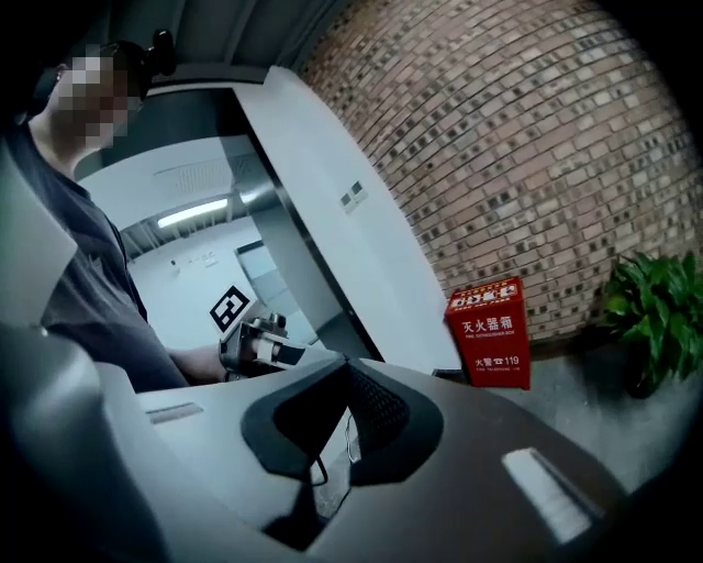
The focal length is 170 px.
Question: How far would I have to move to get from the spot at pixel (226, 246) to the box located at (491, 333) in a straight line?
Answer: around 478.4 cm

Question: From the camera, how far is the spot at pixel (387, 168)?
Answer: around 85.5 cm

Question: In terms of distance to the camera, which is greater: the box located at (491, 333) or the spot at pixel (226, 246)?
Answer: the spot at pixel (226, 246)

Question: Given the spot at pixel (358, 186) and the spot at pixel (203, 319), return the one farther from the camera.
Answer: the spot at pixel (203, 319)

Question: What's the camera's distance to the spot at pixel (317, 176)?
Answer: around 81.5 cm

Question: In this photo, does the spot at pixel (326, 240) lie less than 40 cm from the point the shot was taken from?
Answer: no

